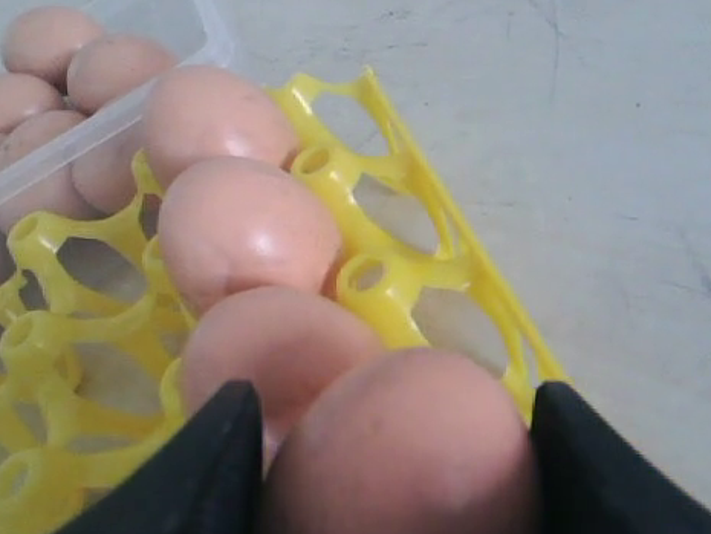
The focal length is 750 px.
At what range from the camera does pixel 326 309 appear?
14.9cm

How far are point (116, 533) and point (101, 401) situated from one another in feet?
0.579

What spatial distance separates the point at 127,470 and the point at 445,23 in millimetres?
210

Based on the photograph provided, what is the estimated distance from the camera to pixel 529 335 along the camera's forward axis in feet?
0.527

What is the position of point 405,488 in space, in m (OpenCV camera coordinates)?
(0.006, 0.026, 0.091)

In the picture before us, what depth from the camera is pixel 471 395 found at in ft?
0.328

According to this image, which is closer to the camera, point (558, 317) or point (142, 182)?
point (558, 317)

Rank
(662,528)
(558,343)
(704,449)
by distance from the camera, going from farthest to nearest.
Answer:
(558,343)
(704,449)
(662,528)

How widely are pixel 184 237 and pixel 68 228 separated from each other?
99 mm

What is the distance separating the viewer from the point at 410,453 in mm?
93

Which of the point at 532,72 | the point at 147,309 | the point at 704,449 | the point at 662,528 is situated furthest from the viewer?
the point at 532,72

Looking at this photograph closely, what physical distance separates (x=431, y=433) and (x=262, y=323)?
5.7cm

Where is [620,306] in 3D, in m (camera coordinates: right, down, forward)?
(0.070, 0.010, 0.195)

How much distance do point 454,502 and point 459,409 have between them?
0.47 inches

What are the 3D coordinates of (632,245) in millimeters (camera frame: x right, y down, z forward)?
(76, -6, 204)

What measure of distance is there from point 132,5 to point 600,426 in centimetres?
42.5

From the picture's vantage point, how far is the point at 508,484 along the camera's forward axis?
0.096 metres

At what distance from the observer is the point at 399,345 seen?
0.570ft

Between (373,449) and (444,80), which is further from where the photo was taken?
(444,80)

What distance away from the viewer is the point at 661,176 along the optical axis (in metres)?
0.214

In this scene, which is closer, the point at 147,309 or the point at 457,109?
the point at 147,309

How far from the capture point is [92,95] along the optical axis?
311mm

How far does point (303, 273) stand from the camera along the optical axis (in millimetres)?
179
